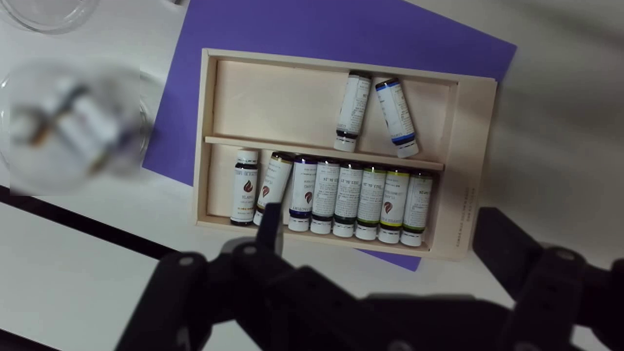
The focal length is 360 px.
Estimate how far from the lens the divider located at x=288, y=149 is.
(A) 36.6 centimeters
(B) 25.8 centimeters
A
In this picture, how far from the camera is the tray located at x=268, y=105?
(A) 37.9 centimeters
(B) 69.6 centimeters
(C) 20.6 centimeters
A
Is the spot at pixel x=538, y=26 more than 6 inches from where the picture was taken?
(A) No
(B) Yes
B
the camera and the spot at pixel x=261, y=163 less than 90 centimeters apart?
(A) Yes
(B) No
A
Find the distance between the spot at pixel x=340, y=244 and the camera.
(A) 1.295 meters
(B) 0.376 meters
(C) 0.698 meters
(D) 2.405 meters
B
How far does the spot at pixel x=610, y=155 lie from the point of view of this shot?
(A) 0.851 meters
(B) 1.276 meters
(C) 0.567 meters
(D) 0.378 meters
D
